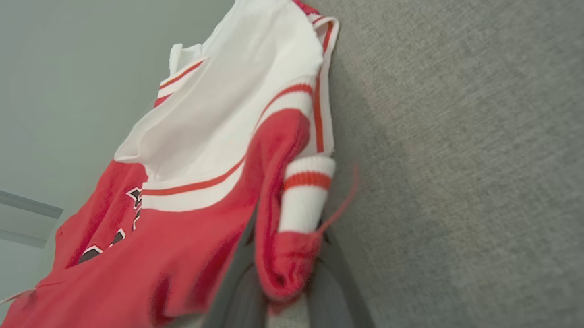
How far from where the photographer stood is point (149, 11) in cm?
61.4

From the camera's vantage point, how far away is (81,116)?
2.519 feet

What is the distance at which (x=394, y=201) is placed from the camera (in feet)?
0.38

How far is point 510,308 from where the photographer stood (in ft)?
0.28

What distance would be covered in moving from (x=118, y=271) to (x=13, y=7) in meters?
0.66

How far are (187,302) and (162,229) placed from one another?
4.9cm

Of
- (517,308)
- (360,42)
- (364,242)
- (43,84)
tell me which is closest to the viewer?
(517,308)

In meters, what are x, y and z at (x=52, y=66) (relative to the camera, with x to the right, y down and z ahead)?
(-0.501, -0.206, 0.661)

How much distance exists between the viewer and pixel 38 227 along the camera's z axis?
96.6 centimetres

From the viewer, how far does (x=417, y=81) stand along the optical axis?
0.13 m

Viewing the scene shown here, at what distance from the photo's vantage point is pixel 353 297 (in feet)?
0.21

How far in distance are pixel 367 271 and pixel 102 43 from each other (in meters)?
0.72

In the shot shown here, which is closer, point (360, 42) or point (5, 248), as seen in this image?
point (360, 42)

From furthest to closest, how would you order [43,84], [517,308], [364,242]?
[43,84] → [364,242] → [517,308]

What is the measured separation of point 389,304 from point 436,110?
0.07 metres

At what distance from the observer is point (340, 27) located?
6.72 inches

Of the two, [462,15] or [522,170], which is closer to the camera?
[522,170]

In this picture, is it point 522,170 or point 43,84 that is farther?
point 43,84

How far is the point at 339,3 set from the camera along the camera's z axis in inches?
7.10

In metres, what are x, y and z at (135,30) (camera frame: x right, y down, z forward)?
(-0.310, -0.264, 0.637)

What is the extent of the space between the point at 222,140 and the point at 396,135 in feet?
0.30

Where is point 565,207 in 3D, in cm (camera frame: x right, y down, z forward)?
(6.9, 1.1, 8.5)

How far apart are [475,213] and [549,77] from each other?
0.04m
